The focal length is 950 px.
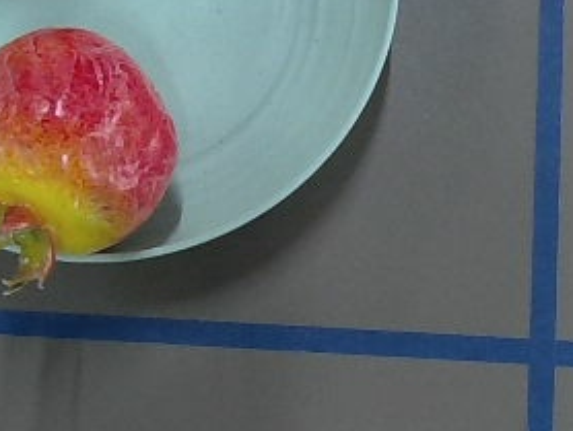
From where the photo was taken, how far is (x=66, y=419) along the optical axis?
14.70 inches

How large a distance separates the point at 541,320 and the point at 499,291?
0.064 feet

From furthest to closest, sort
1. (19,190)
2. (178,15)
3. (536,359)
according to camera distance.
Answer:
(178,15)
(536,359)
(19,190)

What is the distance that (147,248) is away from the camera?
36.4 centimetres

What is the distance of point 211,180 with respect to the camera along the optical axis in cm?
37.7

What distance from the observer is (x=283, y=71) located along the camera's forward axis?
0.39 meters

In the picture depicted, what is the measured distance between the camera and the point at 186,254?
1.253ft

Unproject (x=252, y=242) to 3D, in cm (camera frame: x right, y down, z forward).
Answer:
(-1.4, 1.1, 38.2)

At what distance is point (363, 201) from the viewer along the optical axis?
38.3 cm

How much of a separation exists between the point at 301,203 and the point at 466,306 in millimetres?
78

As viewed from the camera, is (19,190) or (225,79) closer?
(19,190)

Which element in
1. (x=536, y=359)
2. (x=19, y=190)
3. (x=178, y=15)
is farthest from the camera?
(x=178, y=15)

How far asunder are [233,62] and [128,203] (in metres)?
0.09

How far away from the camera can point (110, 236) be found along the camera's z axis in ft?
1.09

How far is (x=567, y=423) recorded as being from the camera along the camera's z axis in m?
0.37

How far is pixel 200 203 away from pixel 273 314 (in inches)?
2.07

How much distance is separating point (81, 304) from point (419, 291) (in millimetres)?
135

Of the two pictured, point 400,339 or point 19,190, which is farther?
point 400,339

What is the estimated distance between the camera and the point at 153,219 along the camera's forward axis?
0.37 metres

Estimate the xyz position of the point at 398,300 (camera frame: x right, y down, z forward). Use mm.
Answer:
(45, 34, 376)

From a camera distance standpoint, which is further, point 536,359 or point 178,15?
point 178,15

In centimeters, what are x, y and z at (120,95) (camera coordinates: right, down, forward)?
(-5.6, -4.0, 32.2)

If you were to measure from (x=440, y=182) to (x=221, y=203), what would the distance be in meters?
0.09
